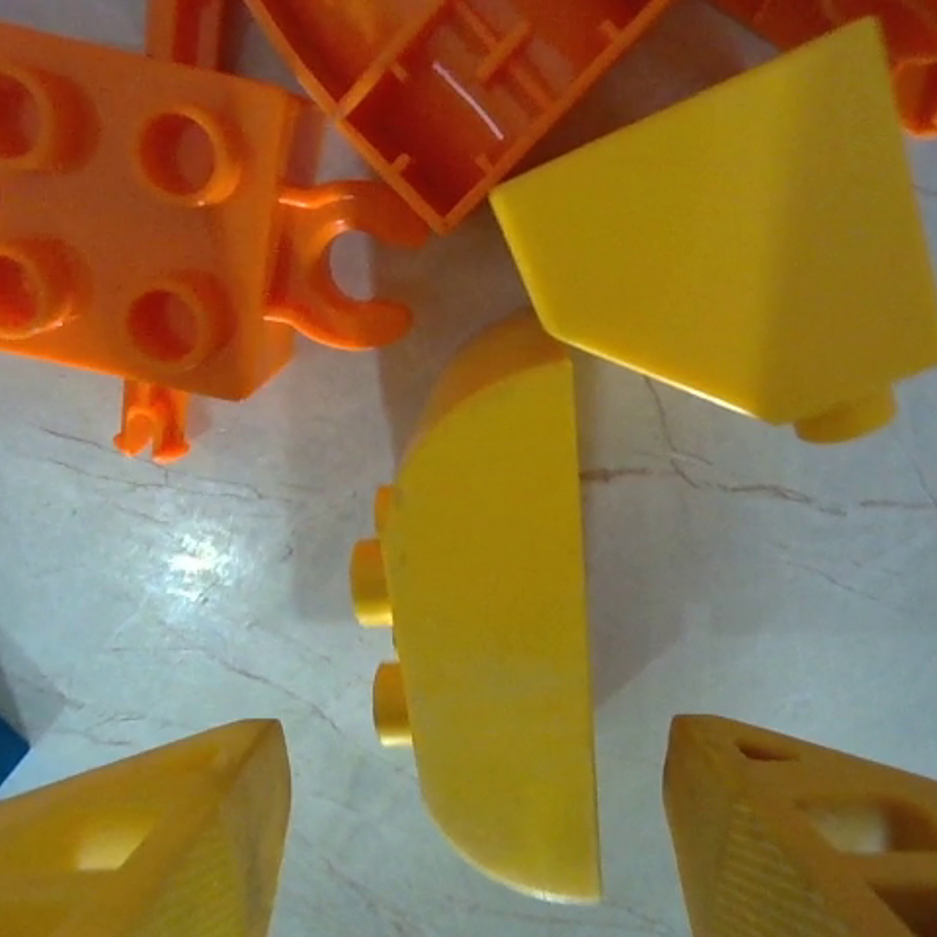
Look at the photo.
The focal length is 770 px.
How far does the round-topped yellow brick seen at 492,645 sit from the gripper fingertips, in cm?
2.3 cm
